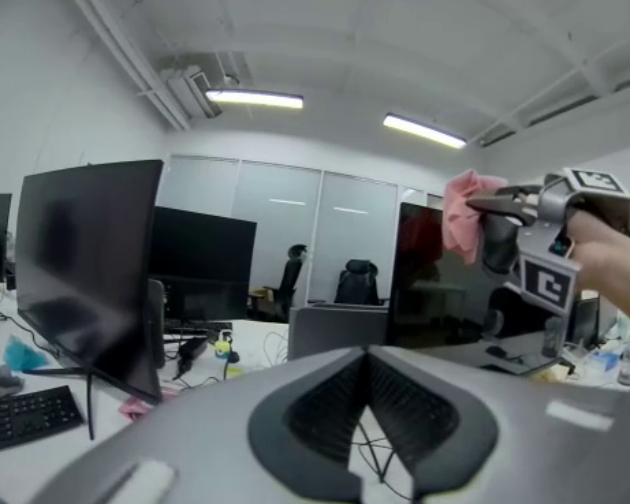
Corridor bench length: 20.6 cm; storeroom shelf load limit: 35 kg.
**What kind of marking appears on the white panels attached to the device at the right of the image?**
Black-and-white square fiducial markers

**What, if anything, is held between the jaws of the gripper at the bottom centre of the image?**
Nothing; its jaws appear empty.

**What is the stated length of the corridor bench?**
20.6 cm

**Camera-to-spot at pixel (x=349, y=67) range? Roughly is fine.**
2.2 meters

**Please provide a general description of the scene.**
The photo shows an office with white walls, ceiling lights and glass partitions, seen through a wide-angle camera. Several dark monitors, a black keyboard and assorted cables occupy the desks, and black office chairs are visible in the background. At the right, a hand-operated device is raised in front of a screen with a pink cloth in its jaws.

